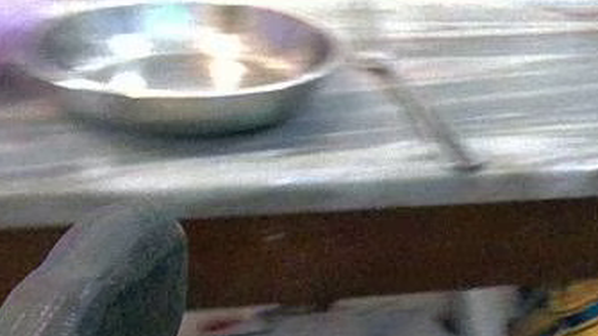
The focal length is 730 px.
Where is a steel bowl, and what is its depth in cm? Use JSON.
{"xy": [182, 59], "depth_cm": 38.8}
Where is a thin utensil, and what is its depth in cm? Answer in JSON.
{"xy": [418, 111], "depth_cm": 38.5}
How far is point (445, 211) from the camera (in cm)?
33.2
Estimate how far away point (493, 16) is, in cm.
56.5
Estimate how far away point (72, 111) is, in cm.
32.5
